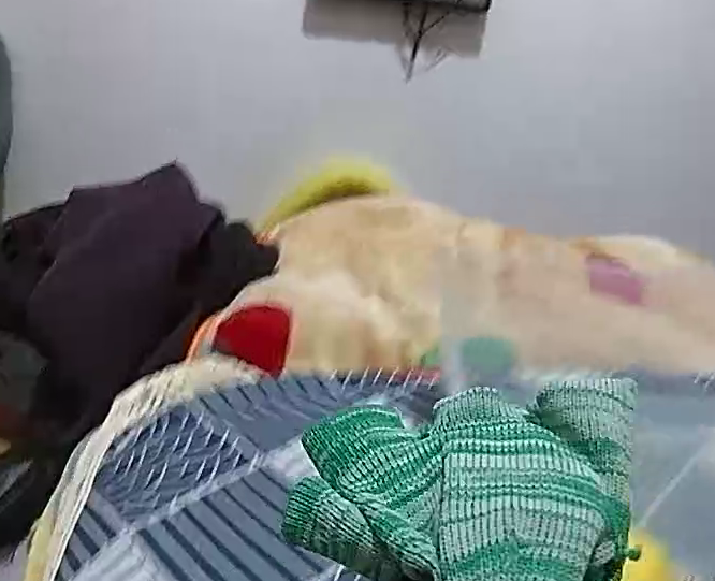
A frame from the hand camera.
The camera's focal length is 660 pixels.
- i need the depth for the spot at [470, 64]
A: 0.61 meters
B: 0.96 meters
C: 1.51 meters
- C
- Please give distance of the spot at [602, 28] from the spot at [470, 64].
A: 0.23 meters
B: 0.34 meters
C: 0.50 meters
- B
- Now determine: the spot at [270, 565] or the spot at [470, 406], which is farther from the camera?
A: the spot at [470, 406]
B: the spot at [270, 565]
- B
